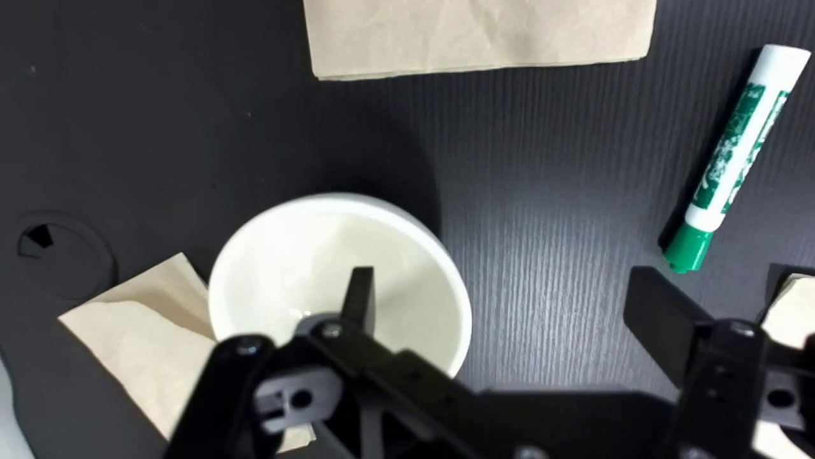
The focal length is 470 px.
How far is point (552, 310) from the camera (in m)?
0.29
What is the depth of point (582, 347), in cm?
30.0
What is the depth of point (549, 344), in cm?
30.1
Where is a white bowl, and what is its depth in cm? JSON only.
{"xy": [290, 257], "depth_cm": 26.2}
